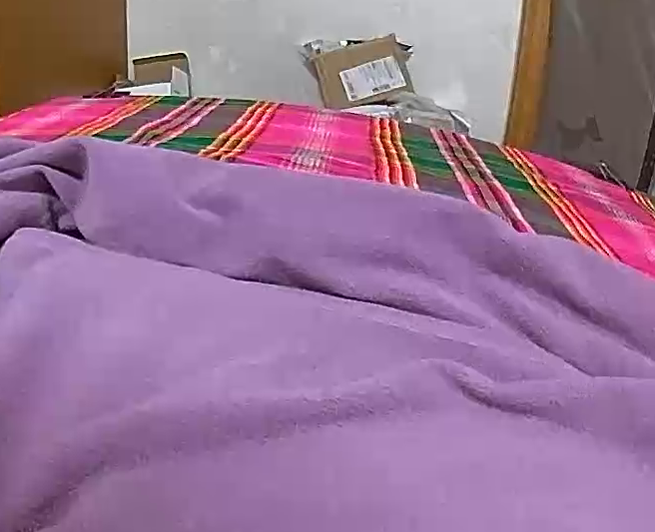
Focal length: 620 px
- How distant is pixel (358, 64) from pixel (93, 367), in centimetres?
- 125.0 cm
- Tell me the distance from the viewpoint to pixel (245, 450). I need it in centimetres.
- 15.5 cm
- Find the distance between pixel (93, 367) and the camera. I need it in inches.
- 6.9 in
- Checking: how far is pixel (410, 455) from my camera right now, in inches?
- 6.4 in
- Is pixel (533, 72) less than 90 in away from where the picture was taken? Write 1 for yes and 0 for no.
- 1
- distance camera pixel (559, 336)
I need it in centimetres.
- 22.5 cm
